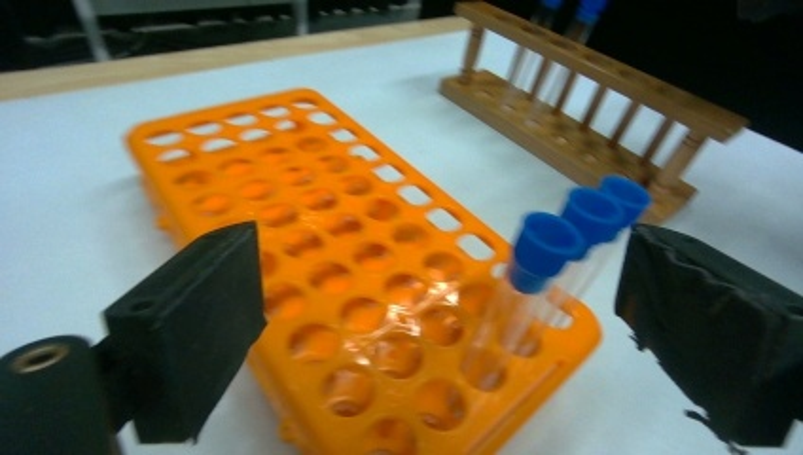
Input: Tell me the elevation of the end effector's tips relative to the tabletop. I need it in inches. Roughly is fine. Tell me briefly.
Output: The tips are 4 inches up.
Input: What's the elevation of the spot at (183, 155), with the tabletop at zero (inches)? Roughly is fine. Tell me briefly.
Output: It's 2 inches up.
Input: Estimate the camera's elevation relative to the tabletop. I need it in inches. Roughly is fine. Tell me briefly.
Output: The camera is at 7 inches.
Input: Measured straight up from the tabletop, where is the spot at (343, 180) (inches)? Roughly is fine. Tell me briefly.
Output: Its height is 2 inches.
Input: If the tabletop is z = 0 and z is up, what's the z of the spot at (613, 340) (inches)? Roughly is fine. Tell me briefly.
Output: Its height is 0 inches.
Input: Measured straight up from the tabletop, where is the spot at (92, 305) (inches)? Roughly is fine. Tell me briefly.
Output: Its height is 0 inches.
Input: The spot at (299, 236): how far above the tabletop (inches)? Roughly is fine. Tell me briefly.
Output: It's 2 inches up.
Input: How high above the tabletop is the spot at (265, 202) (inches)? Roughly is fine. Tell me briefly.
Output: Its height is 2 inches.
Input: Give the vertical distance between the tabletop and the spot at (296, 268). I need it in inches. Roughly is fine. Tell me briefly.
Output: It's 2 inches up.
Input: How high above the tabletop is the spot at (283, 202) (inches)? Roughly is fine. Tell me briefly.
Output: It's 2 inches up.
